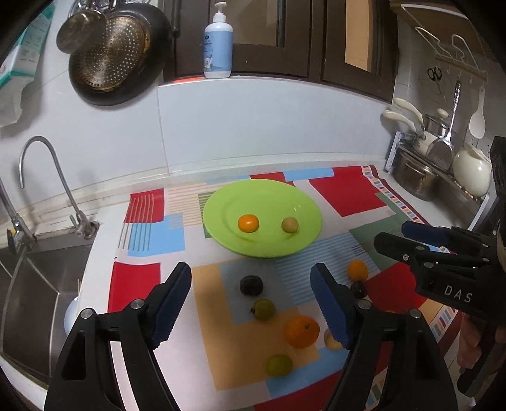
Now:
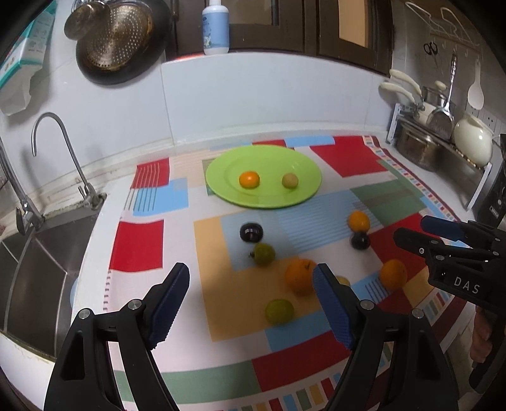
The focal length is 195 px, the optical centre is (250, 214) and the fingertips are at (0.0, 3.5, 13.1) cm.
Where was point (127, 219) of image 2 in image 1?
[122, 260]
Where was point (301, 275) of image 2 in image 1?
[300, 332]
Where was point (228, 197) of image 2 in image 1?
[226, 243]
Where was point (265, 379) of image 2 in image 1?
out of view
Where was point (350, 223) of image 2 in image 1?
[349, 272]
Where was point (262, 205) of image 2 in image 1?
[261, 254]
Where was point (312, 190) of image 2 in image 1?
[312, 236]
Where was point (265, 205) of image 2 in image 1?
[264, 254]
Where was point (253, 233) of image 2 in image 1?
[252, 287]
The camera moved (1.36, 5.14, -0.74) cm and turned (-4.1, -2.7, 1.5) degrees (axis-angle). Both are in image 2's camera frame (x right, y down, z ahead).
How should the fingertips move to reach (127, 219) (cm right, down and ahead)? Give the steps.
Match in image 1: (122, 260)
Lens distortion: too large to triangulate
Estimated depth ≈ 28.0 cm
Right of the camera ≈ -20.6 cm
Down from the camera ≈ 0.8 cm
Offset = (right, down, depth) - fingertips = (-20.6, 0.8, 28.0) - (0.0, 3.5, 13.1) = (-20.6, -2.7, 14.9) cm
If I closed now, would that point be between the fingertips? no
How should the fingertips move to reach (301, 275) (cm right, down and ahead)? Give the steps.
Match in image 1: (300, 332)
Lens distortion: too large to triangulate
Estimated depth ≈ 18.7 cm
Right of the camera ≈ 5.2 cm
Down from the camera ≈ 6.2 cm
Offset = (right, down, depth) - fingertips = (5.2, 6.2, 18.7) - (0.0, 3.5, 13.1) = (5.2, 2.7, 5.6) cm
If I closed now, would that point be between the fingertips? no
